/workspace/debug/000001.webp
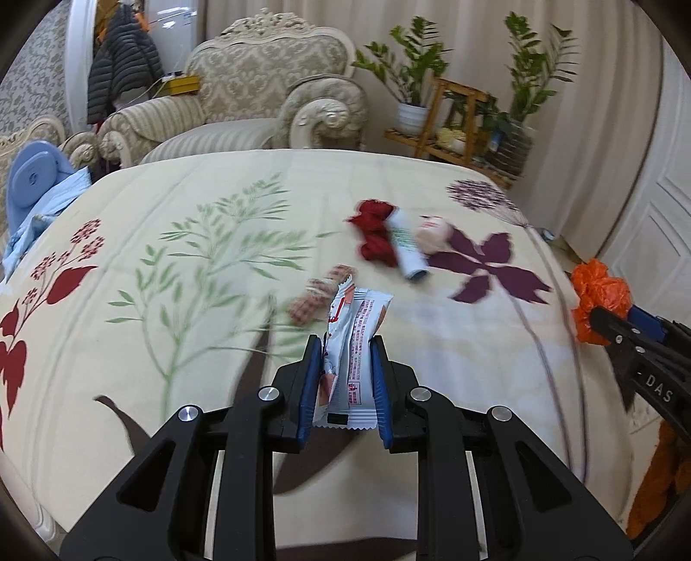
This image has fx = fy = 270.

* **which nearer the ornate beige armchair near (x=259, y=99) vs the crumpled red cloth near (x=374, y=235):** The crumpled red cloth
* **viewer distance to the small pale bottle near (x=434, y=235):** 21.3 centimeters
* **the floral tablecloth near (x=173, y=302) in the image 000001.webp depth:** 16.7 centimeters
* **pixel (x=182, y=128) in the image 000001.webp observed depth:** 108.9 centimeters
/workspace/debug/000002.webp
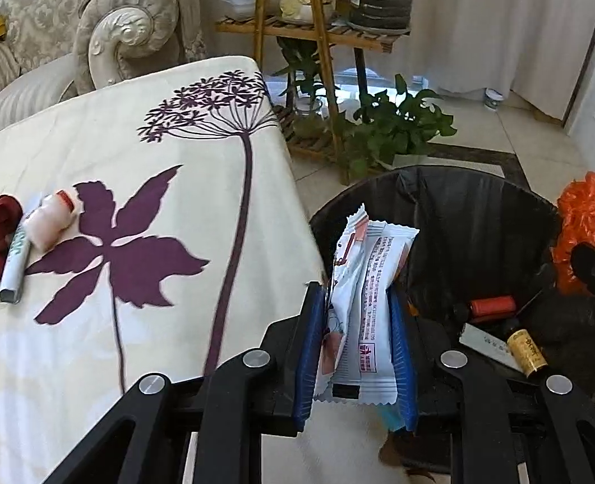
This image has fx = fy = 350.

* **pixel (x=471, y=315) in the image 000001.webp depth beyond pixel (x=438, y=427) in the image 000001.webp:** 12.0 centimeters
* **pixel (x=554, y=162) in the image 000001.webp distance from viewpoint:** 108.2 centimeters
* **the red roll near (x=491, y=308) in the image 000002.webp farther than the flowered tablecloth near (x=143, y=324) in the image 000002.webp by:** 14.8 centimeters
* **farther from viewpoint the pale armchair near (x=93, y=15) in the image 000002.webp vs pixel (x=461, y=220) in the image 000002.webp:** The pale armchair near (x=93, y=15) in the image 000002.webp
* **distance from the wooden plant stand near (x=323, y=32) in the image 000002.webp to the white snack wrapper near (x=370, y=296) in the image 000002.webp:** 85.8 centimeters
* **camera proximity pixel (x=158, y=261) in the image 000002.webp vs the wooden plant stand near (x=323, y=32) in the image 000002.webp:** Pixel (x=158, y=261) in the image 000002.webp
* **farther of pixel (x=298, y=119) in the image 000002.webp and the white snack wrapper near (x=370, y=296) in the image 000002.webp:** Pixel (x=298, y=119) in the image 000002.webp
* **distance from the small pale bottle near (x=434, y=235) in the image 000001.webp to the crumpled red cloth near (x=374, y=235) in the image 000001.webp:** 5.2 centimeters
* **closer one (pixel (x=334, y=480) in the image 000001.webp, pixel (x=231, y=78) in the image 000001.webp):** Pixel (x=334, y=480) in the image 000001.webp
